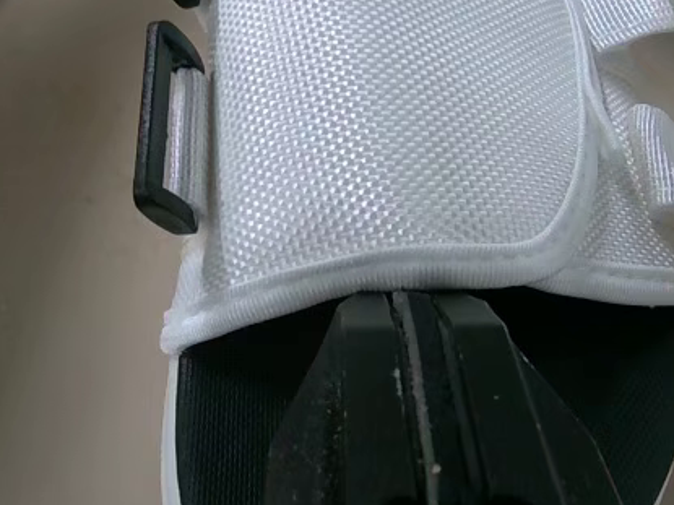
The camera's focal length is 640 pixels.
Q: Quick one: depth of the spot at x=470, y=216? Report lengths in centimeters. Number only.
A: 9
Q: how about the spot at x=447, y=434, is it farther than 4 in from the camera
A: nope
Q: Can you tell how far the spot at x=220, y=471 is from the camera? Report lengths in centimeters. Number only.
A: 10
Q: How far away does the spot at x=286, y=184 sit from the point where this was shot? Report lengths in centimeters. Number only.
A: 9
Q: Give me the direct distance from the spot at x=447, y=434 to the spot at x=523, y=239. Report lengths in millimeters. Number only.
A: 43
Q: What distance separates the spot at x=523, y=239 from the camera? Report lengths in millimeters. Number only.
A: 95
